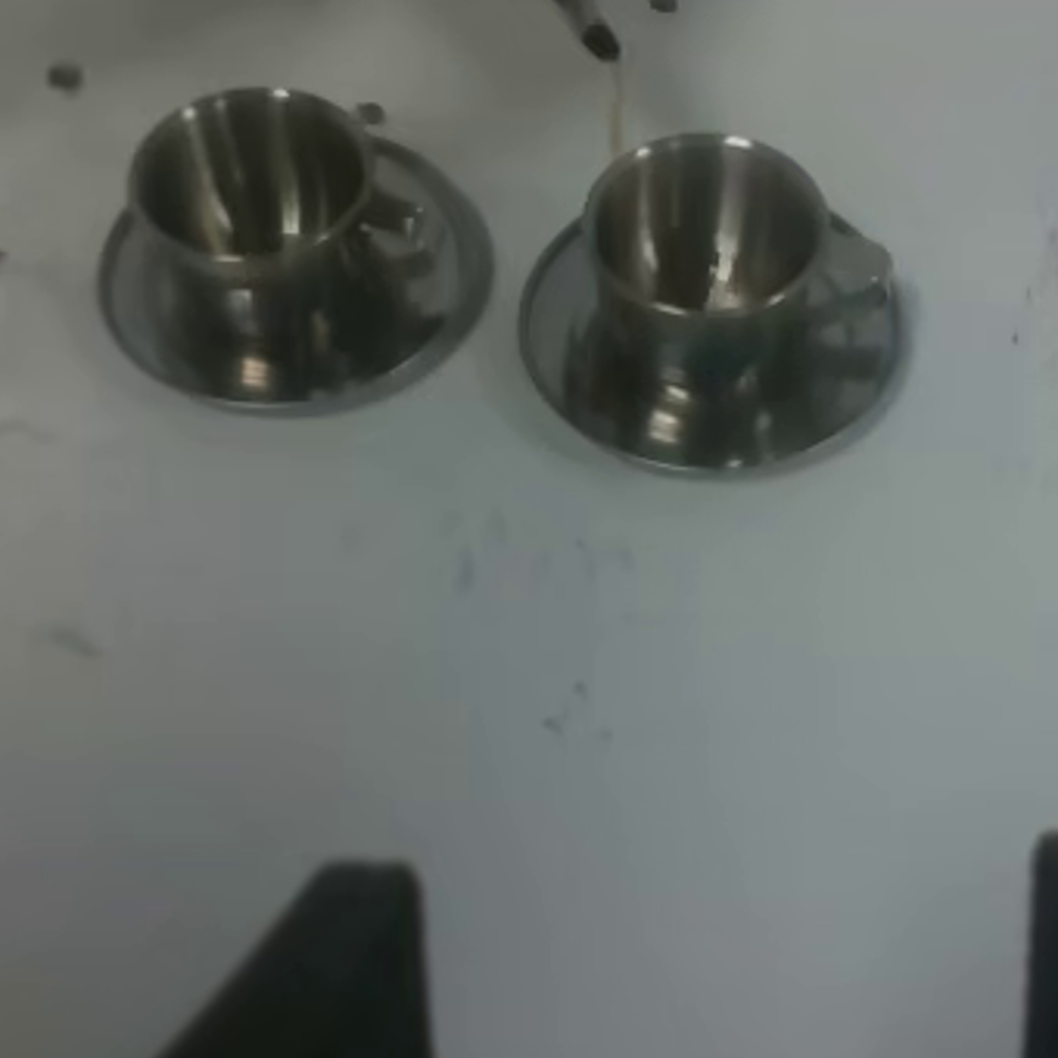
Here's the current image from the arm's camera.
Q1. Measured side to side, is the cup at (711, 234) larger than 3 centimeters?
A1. yep

